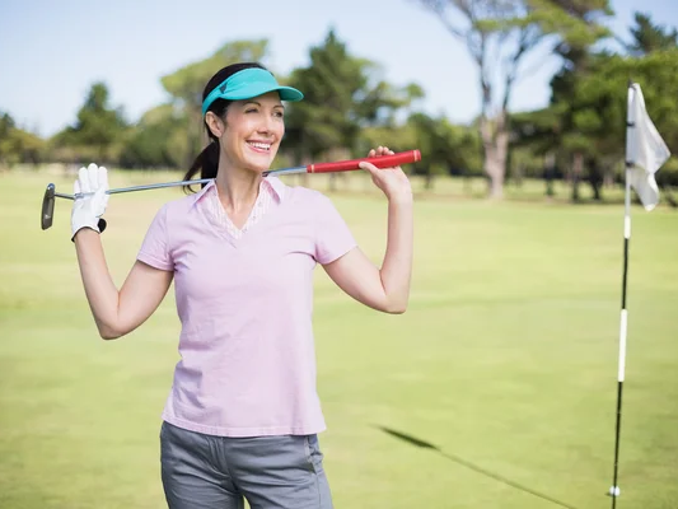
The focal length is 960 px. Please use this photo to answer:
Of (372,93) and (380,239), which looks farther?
(372,93)

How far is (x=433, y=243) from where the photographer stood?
22.0 m

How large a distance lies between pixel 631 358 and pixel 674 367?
51cm

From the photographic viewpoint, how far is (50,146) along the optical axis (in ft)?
254

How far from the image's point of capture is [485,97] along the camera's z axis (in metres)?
48.1

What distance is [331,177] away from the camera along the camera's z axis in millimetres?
71707

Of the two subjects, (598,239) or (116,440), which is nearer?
(116,440)

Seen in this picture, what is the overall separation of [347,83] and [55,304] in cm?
5761

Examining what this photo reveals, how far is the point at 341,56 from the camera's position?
6851cm

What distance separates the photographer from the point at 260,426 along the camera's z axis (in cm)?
219

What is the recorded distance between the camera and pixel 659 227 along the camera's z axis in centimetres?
2636

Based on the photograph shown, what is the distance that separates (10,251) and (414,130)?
53.1m

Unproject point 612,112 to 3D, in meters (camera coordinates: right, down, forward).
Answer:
(12.31, -6.39, 43.05)

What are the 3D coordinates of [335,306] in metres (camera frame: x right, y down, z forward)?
(-0.05, 0.65, 12.10)

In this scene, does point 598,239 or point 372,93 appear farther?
point 372,93

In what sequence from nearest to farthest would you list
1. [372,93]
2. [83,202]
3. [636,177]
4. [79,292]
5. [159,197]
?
[83,202]
[636,177]
[79,292]
[159,197]
[372,93]

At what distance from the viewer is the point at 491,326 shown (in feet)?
33.9

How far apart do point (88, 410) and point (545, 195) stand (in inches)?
1994

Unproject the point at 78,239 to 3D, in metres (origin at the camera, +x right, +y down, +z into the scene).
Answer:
(-0.64, -0.04, 2.37)

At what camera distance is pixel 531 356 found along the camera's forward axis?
8.40m

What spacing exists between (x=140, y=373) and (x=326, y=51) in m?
62.8

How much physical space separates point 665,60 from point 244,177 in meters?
40.6

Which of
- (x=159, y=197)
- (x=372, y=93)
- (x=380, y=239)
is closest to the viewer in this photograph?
(x=380, y=239)
